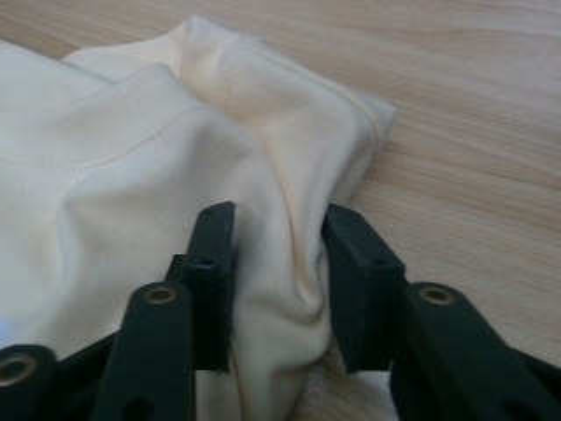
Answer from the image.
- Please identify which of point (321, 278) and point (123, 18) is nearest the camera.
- point (321, 278)
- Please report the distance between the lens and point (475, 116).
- 13.9 centimeters
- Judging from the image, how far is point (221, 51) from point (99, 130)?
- 4.4 centimeters
